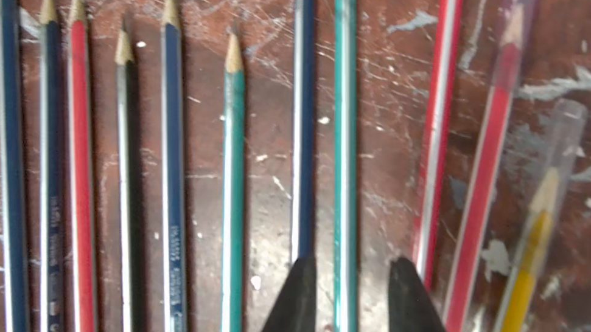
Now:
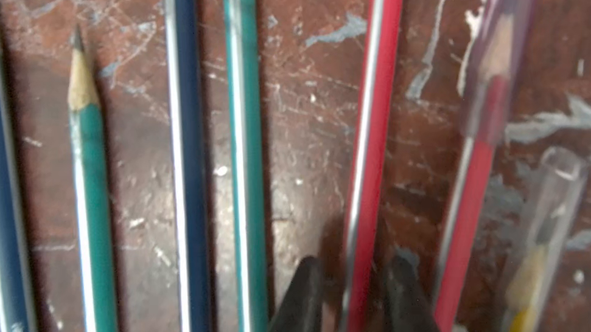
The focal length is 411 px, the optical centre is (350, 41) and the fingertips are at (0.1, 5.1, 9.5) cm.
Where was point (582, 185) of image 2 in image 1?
[584, 125]
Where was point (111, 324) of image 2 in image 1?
[238, 231]
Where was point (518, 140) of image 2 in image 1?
[540, 99]
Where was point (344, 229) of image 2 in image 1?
[411, 163]
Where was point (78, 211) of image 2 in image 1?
[222, 146]
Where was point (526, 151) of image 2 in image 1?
[545, 106]
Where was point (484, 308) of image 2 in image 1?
[516, 226]
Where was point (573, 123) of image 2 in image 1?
[580, 86]
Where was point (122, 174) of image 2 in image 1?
[254, 123]
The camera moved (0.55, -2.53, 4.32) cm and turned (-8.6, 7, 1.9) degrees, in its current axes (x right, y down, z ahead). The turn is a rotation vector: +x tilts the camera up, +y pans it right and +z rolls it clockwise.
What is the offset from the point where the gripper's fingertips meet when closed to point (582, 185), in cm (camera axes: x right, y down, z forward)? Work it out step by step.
Match in image 1: (584, 125)
Lens distortion: small
Without the rotation = (584, 125) rotated by (8.6, -7, -1.9) degrees = (520, 53)
Parallax in y = 53 - 185 = -132 px
Pixels from centre = 53 - 41 = 12 px
Depth = (focal length * move down - pixels from centre * move ahead) / parallax = (411 * (-2.53) - 12 * 4.32) / (-132) = (-1039.83 - 51.84) / (-132) = -1091.67 / (-132) = 8.3 cm
Right of the camera: about 4.7 cm
Down from the camera: about 2.7 cm
Offset = (right, down, depth) - fingertips = (4.7, 2.7, 8.3) - (0.1, 5.1, 9.5) = (4.6, -2.4, -1.2) cm
Between the fingers? no
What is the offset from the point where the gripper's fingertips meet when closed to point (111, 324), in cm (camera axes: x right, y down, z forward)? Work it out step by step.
Match in image 1: (238, 231)
Lens distortion: small
Without the rotation = (238, 231) rotated by (8.6, -7, -1.9) degrees = (195, 171)
Parallax in y = 171 - 324 = -153 px
Pixels from centre = 171 - 41 = 130 px
Depth = (focal length * move down - pixels from centre * move ahead) / parallax = (411 * (-2.53) - 130 * 4.32) / (-153) = (-1039.83 - 561.6) / (-153) = -1601.43 / (-153) = 10.5 cm
Right of the camera: about -6.1 cm
Down from the camera: about 6.8 cm
Offset = (right, down, depth) - fingertips = (-6.1, 6.8, 10.5) - (0.1, 5.1, 9.5) = (-6.2, 1.7, 1.0) cm
Between the fingers? no
